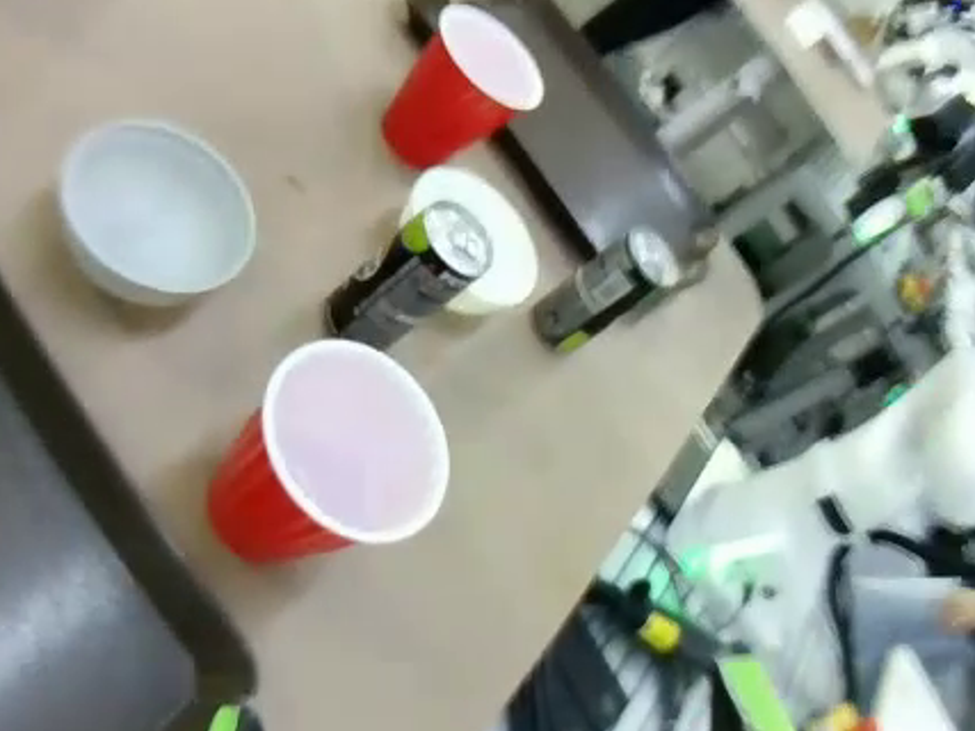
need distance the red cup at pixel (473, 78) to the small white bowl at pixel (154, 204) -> 24.4 cm.
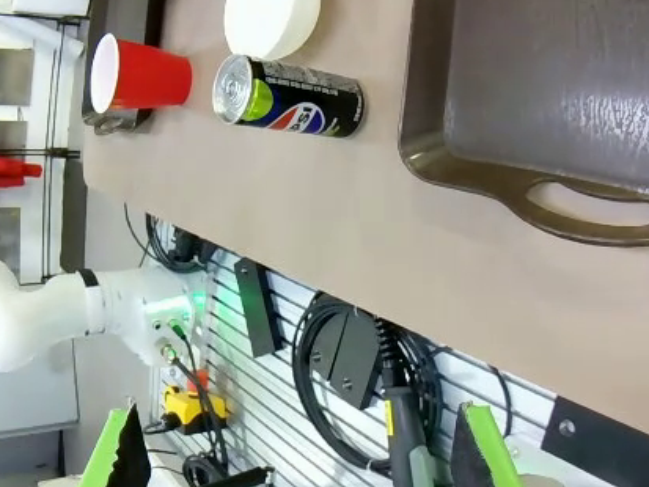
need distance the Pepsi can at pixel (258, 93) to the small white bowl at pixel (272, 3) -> 12.9 cm.
